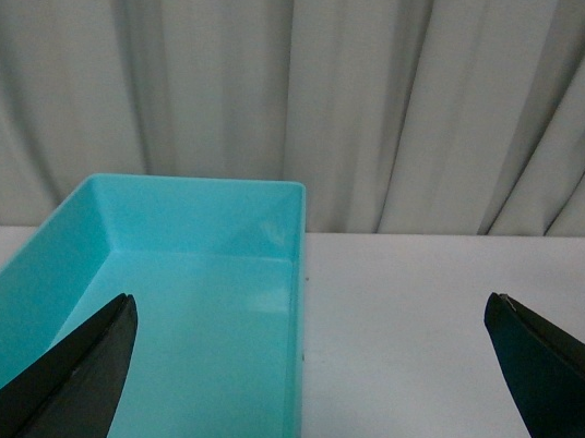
* **side shift to align with the turquoise bin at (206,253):** Left: 79 mm.
* **the turquoise bin distance from lens:** 521 mm.
